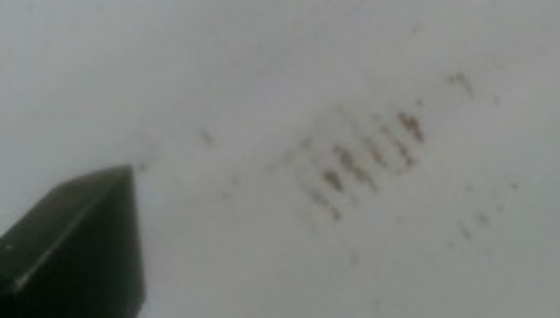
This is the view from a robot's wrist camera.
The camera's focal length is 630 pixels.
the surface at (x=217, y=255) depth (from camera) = 11.0 inches
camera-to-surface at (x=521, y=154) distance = 11.5 inches
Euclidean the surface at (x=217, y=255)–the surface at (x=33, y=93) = 4.4 inches
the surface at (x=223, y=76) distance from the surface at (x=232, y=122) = 0.9 inches
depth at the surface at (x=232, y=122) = 11.4 inches
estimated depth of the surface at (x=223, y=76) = 11.6 inches
